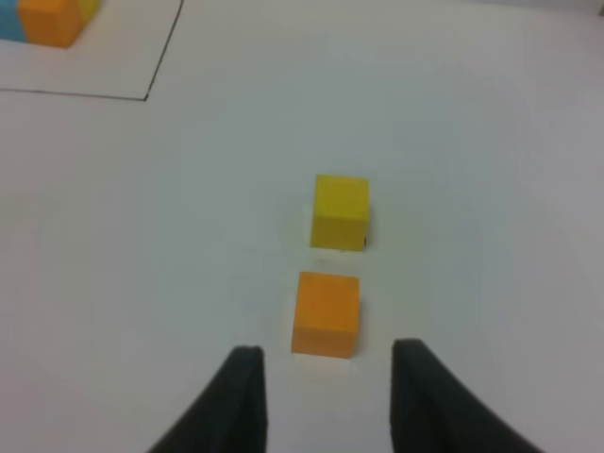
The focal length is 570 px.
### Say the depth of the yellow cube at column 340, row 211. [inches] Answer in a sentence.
In camera coordinates, the yellow cube at column 340, row 211 has a depth of 15.8 inches.

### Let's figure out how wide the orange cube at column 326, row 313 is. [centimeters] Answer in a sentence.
The orange cube at column 326, row 313 is approximately 3.9 centimeters in width.

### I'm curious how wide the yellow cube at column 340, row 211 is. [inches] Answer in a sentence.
The width across the yellow cube at column 340, row 211 works out to 1.5 inches.

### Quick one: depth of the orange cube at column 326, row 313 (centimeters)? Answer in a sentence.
The orange cube at column 326, row 313 has a depth from the camera of 35.2 centimeters.

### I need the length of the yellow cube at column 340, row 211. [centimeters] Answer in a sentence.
The physical length of the yellow cube at column 340, row 211 comes to roughly 5.5 centimeters.

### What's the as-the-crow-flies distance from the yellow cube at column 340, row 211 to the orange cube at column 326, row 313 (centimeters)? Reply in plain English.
Straight-line distance, the yellow cube at column 340, row 211 to the orange cube at column 326, row 313: 8.2 centimeters.

